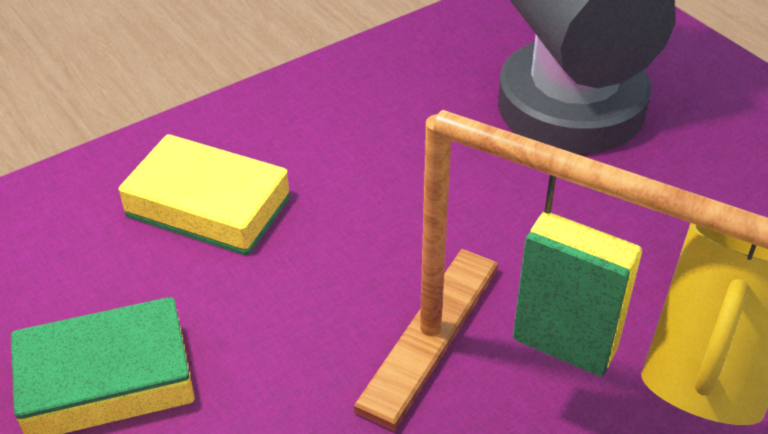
**Question:** For this image, is the camera closer to the mug at (694, 325) or not, when compared with the surface at (694, 79)?
A. Yes B. No
**Answer:** A

**Question:** Can you tell how far the sponge at (574, 292) is from the camera?
A. 1199 mm B. 575 mm
**Answer:** B

**Question:** camera to the surface at (512, 148) distance pls
A. 555 mm B. 61 mm C. 128 mm D. 266 mm
**Answer:** A

**Question:** Tell me how far it is between the mug at (694, 325) and the sponge at (574, 292).
A. 66 mm B. 21 mm C. 31 mm D. 45 mm
**Answer:** A

